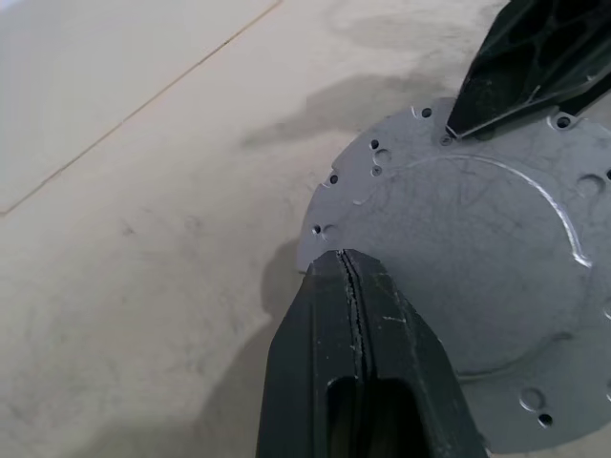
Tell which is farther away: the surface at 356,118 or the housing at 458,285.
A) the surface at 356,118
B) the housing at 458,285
A) the surface at 356,118
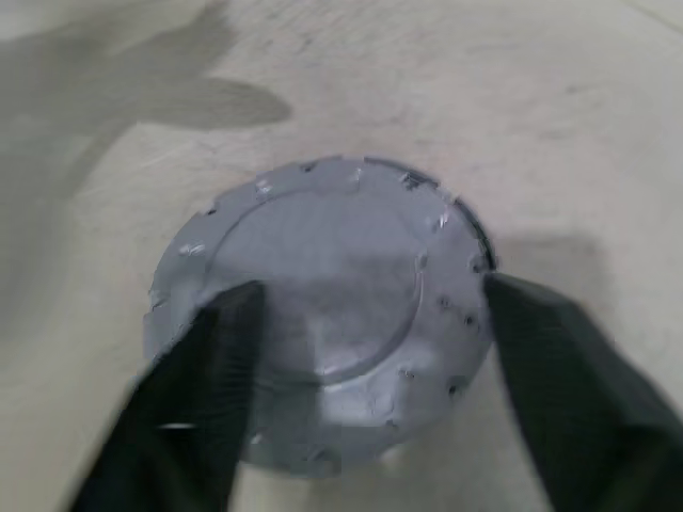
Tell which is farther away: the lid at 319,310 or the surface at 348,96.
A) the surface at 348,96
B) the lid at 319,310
A) the surface at 348,96
